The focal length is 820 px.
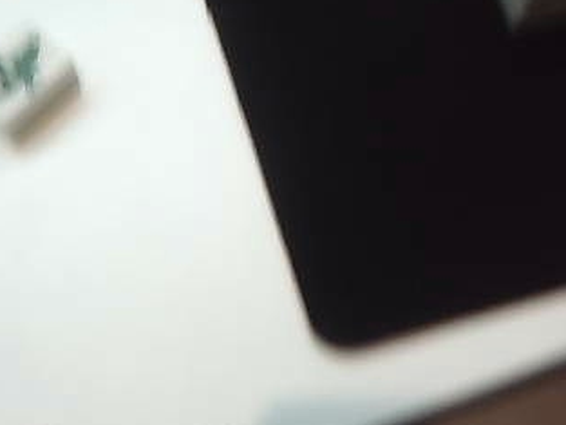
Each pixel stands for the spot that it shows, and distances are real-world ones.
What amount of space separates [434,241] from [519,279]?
3.7 cm

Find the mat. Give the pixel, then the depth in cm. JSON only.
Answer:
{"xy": [411, 76], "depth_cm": 38.4}

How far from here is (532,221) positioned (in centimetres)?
36.2

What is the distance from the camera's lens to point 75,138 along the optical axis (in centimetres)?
36.8

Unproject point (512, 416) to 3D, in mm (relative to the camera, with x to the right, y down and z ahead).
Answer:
(89, 79, 339)

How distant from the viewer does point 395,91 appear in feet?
1.250

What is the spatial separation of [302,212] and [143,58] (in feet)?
0.355

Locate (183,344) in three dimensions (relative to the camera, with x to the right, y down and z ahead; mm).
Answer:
(-41, 54, 337)

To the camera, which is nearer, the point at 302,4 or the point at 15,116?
the point at 15,116

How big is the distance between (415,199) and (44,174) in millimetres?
164

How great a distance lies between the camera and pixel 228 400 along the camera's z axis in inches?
12.99

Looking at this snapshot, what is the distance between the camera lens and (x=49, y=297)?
34.1 centimetres

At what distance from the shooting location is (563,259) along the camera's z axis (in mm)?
357

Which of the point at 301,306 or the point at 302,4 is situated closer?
the point at 301,306

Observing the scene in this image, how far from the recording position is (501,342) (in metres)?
0.345

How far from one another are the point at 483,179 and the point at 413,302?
2.57 inches

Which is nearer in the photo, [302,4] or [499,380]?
[499,380]

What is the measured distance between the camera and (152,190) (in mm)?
360
